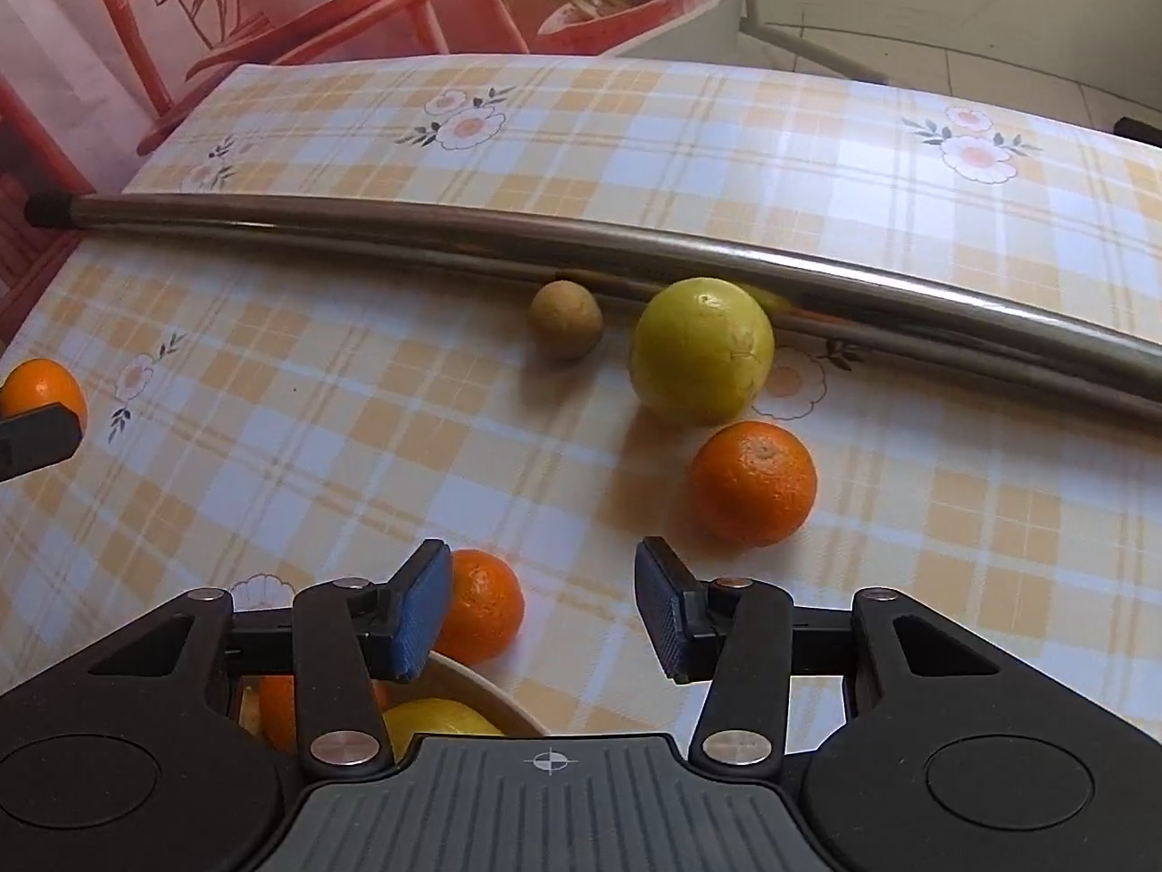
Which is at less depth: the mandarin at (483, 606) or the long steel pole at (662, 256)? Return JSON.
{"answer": "mandarin"}
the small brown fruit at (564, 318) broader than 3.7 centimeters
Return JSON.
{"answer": false}
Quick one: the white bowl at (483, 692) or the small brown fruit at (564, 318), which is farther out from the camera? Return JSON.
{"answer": "small brown fruit"}
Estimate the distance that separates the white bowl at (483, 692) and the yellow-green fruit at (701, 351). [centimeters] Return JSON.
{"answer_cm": 11}
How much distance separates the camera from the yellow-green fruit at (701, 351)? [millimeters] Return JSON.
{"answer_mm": 190}
